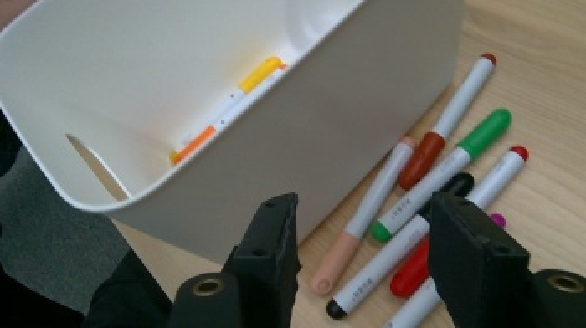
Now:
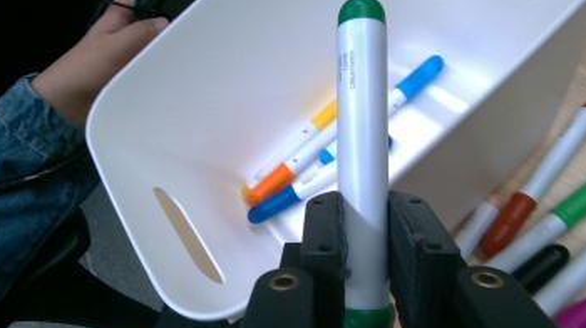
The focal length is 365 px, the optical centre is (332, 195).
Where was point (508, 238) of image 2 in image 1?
[422, 172]
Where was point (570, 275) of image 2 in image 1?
[475, 197]
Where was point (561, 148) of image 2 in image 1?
[463, 92]
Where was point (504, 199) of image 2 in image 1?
[417, 141]
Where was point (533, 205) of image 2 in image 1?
[442, 142]
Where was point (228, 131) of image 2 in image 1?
[150, 91]
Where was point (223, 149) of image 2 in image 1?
[146, 111]
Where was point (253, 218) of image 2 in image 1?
hidden
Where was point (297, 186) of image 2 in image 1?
hidden
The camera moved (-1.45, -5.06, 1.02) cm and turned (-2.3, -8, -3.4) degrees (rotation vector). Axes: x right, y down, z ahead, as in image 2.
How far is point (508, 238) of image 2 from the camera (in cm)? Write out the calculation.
In image 1: (422, 172)
Lens distortion: small
Without the rotation = (422, 172) rotated by (2.3, 8, 3.4) degrees = (480, 163)
Shift in y = 163 - 238 = -75 px
Pixels from centre = 163 - 195 = -32 px
Depth = (focal length * move down - pixels from centre * move ahead) / shift = (365 * (-5.06) - (-32) * 1.02) / (-75) = (-1846.9 - (-32.64)) / (-75) = -1814.26 / (-75) = 24.2 cm
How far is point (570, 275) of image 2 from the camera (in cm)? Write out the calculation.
In image 1: (475, 197)
Lens distortion: small
Without the rotation = (475, 197) rotated by (2.3, 8, 3.4) degrees = (538, 193)
Shift in y = 193 - 275 = -82 px
Pixels from centre = 193 - 195 = -2 px
Depth = (focal length * move down - pixels from centre * move ahead) / shift = (365 * (-5.06) - (-2) * 1.02) / (-82) = (-1846.9 - (-2.04)) / (-82) = -1844.86 / (-82) = 22.5 cm
